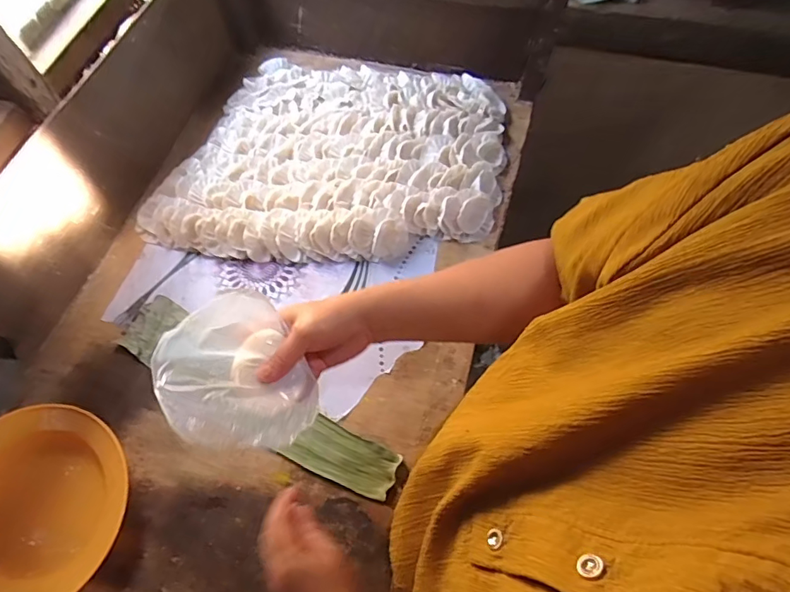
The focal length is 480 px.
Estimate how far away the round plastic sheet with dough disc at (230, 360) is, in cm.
38.5
